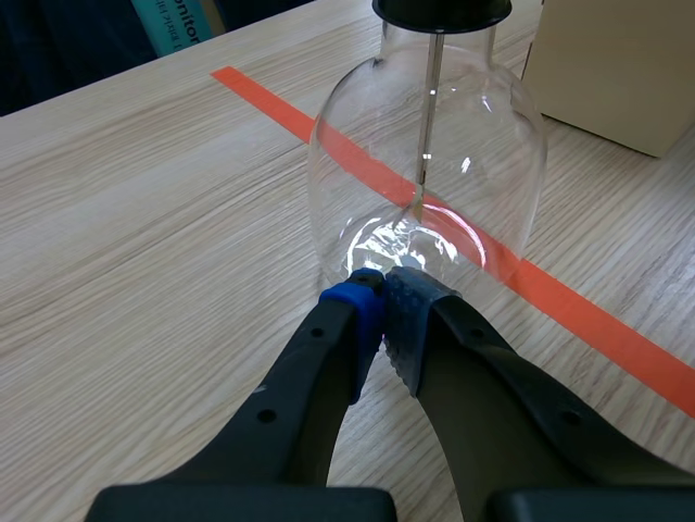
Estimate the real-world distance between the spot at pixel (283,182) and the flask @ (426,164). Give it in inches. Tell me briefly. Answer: Somewhere around 5.4 inches.
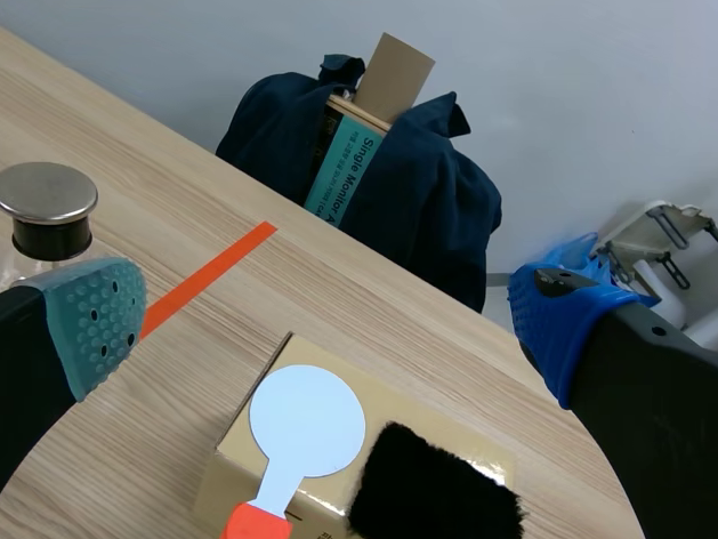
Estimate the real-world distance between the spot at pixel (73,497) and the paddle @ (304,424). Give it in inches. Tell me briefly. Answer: Somewhere around 6.4 inches.
